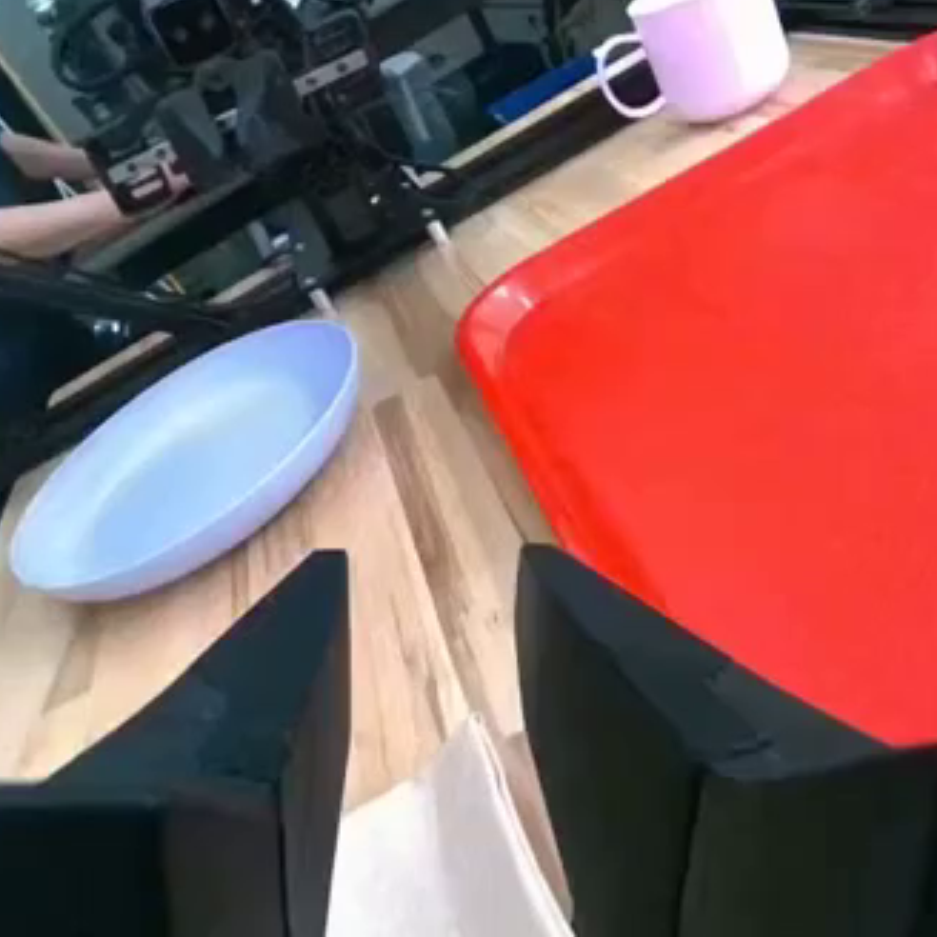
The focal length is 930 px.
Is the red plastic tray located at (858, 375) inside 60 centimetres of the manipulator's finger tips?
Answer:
Yes.
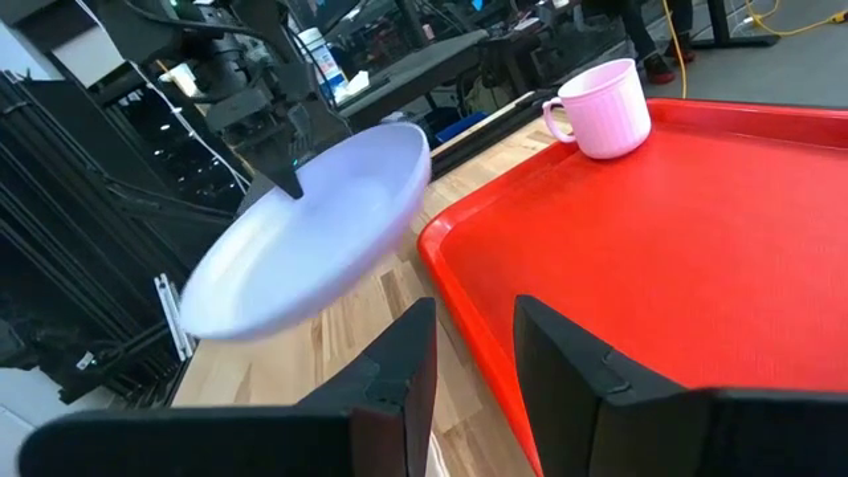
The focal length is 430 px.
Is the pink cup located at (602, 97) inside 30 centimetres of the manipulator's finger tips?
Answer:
No.
